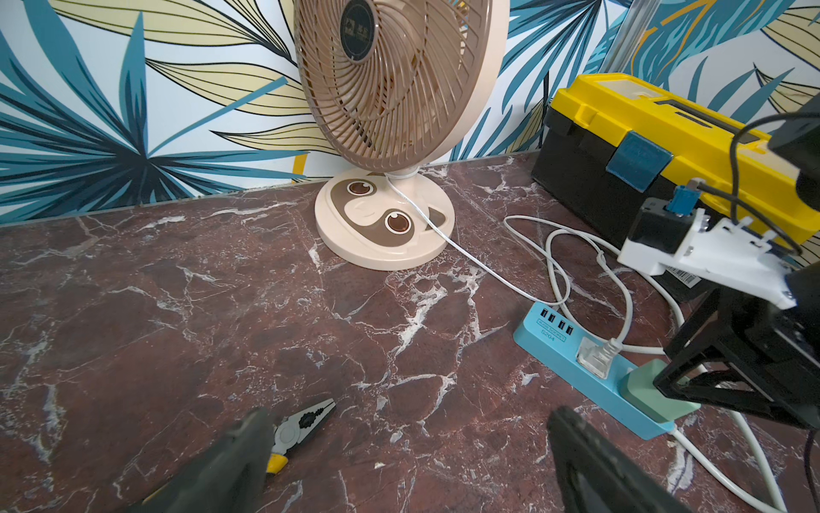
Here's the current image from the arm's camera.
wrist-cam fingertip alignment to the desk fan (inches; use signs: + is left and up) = (0.3, 4.5)
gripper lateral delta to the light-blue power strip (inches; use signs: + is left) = -6.2
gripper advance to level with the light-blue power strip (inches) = 7.4
